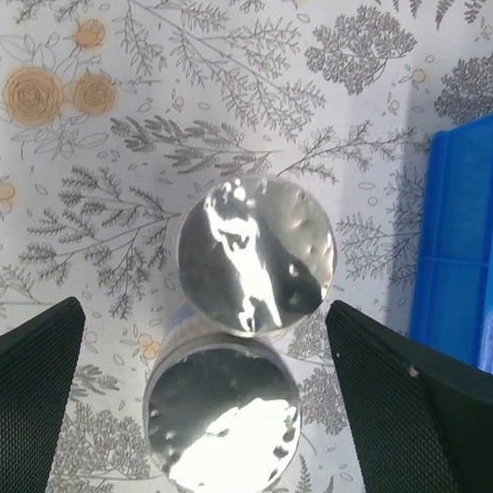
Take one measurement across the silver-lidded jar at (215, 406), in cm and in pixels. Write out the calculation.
Real span ~ 5.7 cm
Edge pixels: (147, 382), (299, 436)
Span in pixels = sqrt((299 - 147)**2 + (436 - 382)**2) = 161 px
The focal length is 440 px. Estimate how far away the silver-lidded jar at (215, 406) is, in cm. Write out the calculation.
Depth = focal length * real span / span in pixels = 440 * 5.7 / 161 = 15.6 cm
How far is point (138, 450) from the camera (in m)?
0.305
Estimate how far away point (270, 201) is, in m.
0.150
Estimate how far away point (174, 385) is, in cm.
15.2
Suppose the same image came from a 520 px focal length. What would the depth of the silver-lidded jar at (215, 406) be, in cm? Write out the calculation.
Depth = focal length * real span / span in pixels = 520 * 5.7 / 161 = 18.4 cm
